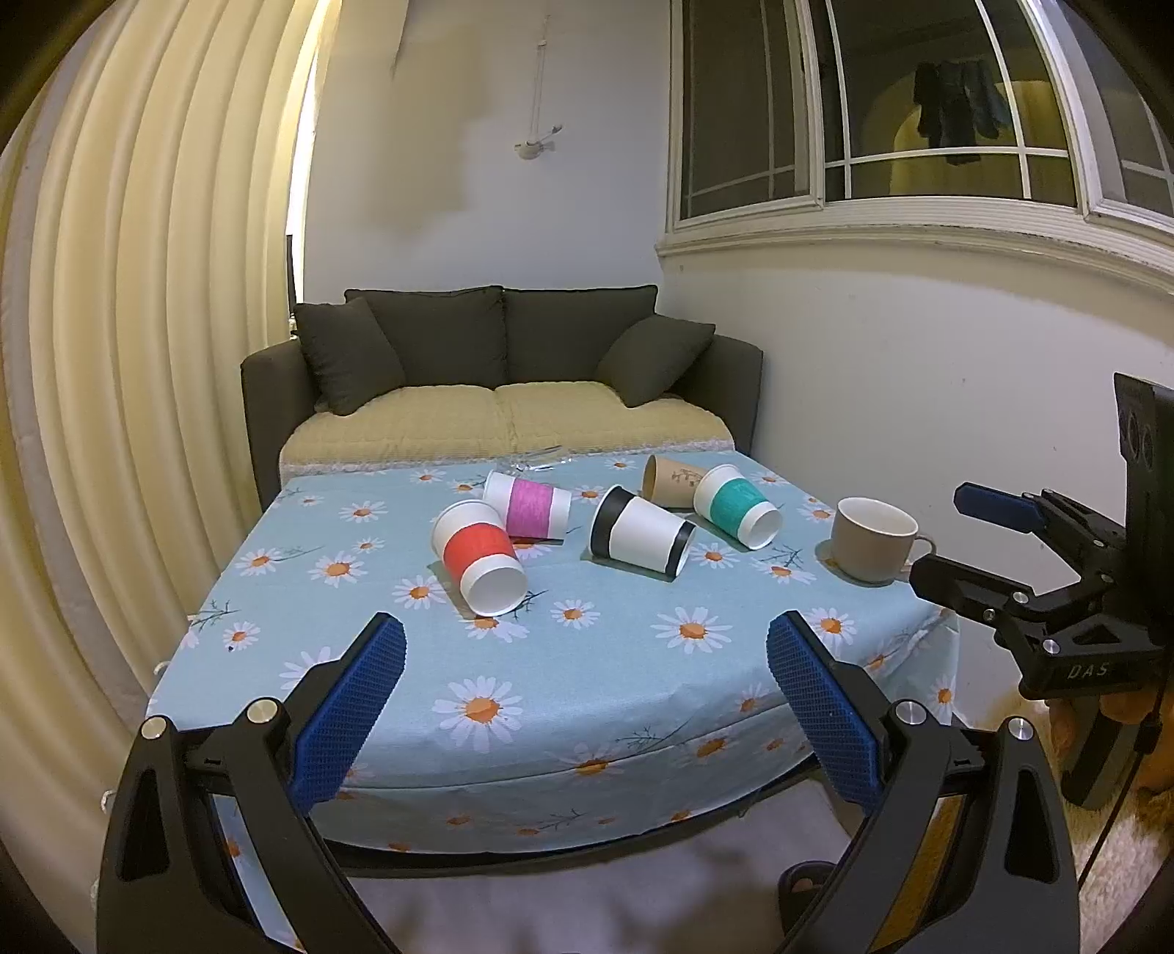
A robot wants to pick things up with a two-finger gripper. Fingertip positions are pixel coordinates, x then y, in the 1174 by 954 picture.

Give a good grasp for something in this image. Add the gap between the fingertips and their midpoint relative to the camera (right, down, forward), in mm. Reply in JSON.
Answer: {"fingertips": [[435, 564], [521, 547]], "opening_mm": 80, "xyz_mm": [-96, 56, 386]}

